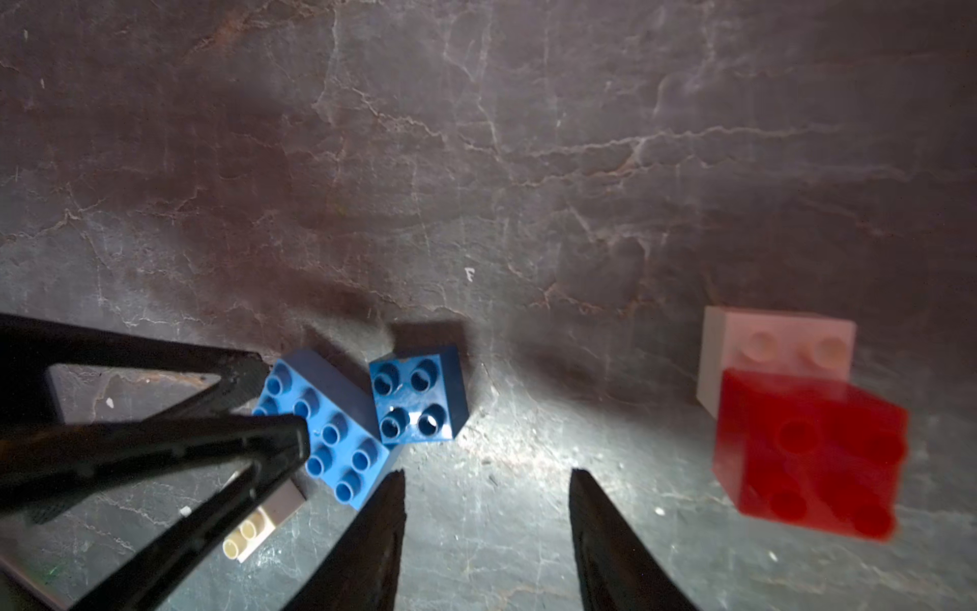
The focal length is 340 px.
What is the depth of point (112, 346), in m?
0.121
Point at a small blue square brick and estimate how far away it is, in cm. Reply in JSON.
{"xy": [419, 385], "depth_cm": 13.1}
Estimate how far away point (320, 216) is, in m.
0.160
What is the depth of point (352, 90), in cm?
15.1
